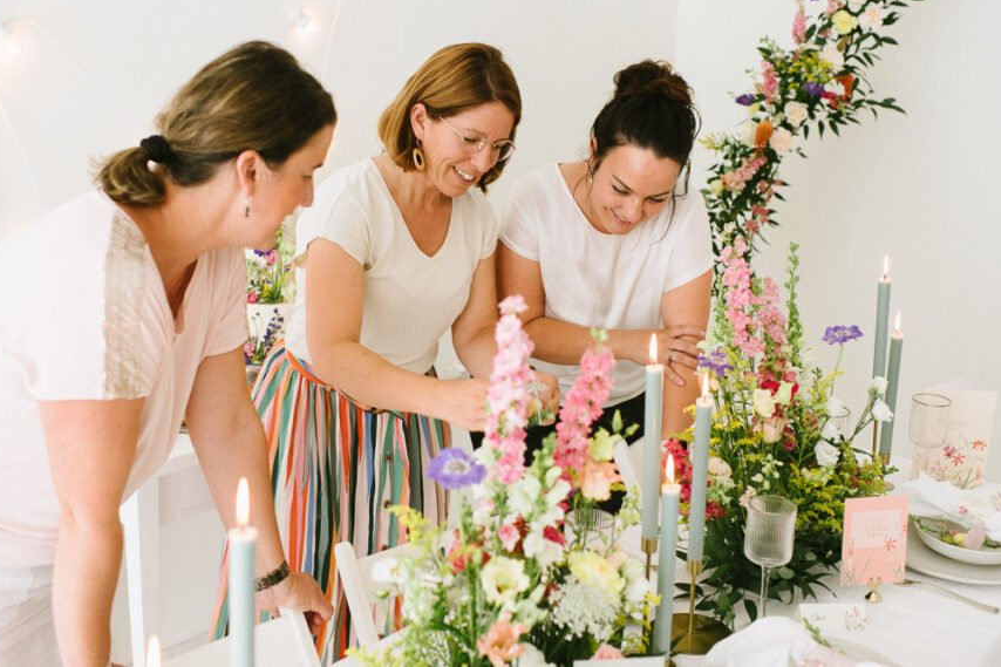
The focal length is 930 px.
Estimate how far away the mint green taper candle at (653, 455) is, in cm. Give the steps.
Edges: (653, 333), (650, 553)
True span ≈ 25.3 cm
Span in the image = √((653 - 650)² + (553 - 333)²) = 220 px
Depth = focal length · true span / span in the image = 930 · 25.3 / 220 = 107.0 cm
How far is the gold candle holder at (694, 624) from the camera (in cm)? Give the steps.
Edges: (699, 564), (698, 655)
True span ≈ 12.3 cm
Span in the image = √((699 - 698)² + (655 - 564)²) = 91 px
Depth = focal length · true span / span in the image = 930 · 12.3 / 91 = 125.7 cm
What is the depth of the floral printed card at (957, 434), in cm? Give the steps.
Edges: (959, 387), (959, 487)
True span ≈ 18.5 cm
Span in the image = 487 - 387 = 100 px
Depth = focal length · true span / span in the image = 930 · 18.5 / 100 = 172.1 cm
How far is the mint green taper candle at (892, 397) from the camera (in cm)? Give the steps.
Edges: (899, 313), (884, 463)
True span ≈ 26.4 cm
Span in the image = √((899 - 884)² + (463 - 313)²) = 151 px
Depth = focal length · true span / span in the image = 930 · 26.4 / 151 = 162.6 cm
